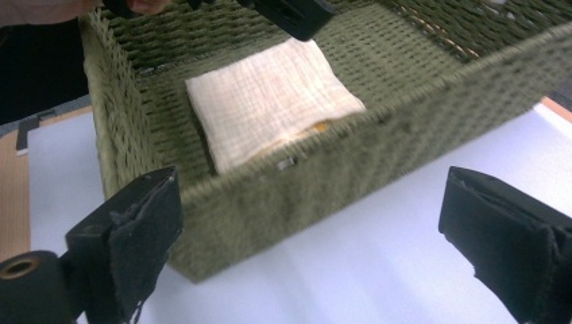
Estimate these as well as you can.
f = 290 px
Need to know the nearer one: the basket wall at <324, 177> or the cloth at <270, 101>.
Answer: The basket wall
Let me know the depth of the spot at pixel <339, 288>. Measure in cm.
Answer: 21.4 cm
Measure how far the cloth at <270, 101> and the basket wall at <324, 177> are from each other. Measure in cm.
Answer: 13.6 cm
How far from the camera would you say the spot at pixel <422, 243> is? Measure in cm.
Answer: 23.1 cm
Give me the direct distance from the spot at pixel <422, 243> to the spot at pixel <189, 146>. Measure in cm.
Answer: 22.4 cm
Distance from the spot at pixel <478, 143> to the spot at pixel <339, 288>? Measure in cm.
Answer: 19.8 cm
